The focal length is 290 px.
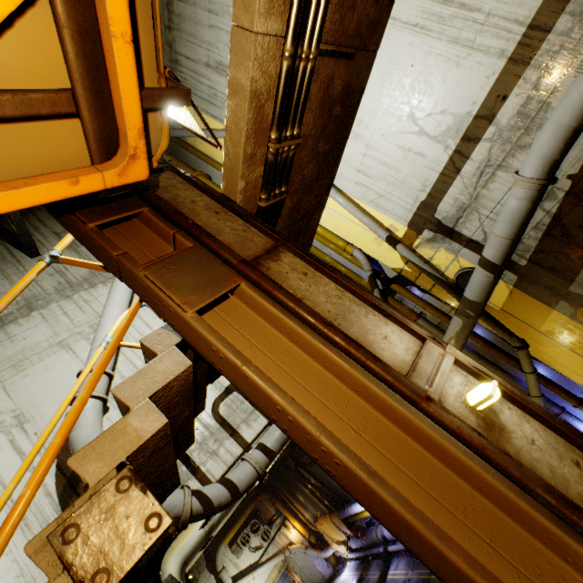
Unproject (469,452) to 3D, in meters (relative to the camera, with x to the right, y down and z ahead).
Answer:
(0.91, 0.83, 1.50)

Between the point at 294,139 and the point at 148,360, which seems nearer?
the point at 148,360

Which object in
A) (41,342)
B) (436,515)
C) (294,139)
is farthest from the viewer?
(41,342)

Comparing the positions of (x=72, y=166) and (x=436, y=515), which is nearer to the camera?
(x=436, y=515)

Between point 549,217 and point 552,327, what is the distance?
8.71 feet

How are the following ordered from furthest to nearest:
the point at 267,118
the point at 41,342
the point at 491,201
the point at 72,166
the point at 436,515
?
the point at 41,342 > the point at 491,201 > the point at 267,118 > the point at 72,166 > the point at 436,515

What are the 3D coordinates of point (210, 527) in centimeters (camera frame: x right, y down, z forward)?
(-314, 920, 1134)

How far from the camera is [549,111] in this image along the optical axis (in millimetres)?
5234

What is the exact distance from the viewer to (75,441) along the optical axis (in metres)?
4.99

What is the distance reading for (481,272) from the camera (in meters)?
6.07

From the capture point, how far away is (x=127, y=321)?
2619 millimetres

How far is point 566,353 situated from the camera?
6895 millimetres

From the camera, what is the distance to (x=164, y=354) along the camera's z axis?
2.39 meters

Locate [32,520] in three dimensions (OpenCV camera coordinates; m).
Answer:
(-4.24, 3.75, 4.77)

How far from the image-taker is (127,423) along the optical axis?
1991 millimetres

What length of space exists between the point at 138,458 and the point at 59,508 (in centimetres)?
501

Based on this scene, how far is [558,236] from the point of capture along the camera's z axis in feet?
19.6

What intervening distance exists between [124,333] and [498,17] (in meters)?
7.66

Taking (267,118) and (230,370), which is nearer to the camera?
(230,370)

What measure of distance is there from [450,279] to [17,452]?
10172 millimetres

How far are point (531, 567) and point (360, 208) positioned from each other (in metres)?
7.93

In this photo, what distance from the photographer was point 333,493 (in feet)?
59.3

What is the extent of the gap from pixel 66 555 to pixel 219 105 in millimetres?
11158
